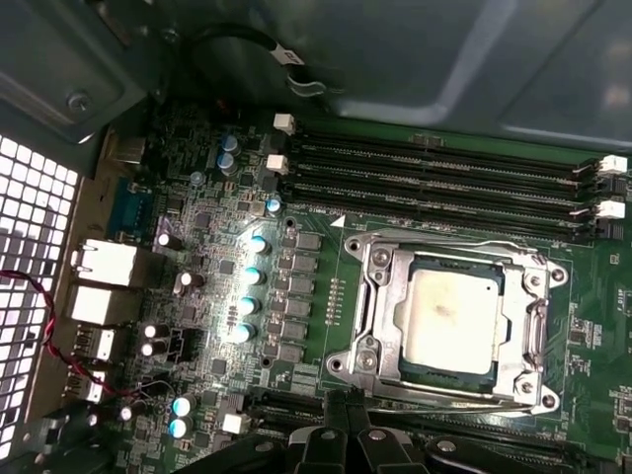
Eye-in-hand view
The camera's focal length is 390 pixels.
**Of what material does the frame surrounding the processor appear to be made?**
The frame appears to be made of metal.

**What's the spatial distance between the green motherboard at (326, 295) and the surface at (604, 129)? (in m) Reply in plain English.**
Approximately 0.145 m.

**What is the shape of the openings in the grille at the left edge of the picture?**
Roughly square

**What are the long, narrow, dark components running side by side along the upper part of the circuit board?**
Memory module slots

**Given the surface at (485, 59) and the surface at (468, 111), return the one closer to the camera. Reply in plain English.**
The surface at (485, 59) is nearer.

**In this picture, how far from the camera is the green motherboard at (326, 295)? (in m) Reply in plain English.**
0.184 m or so.

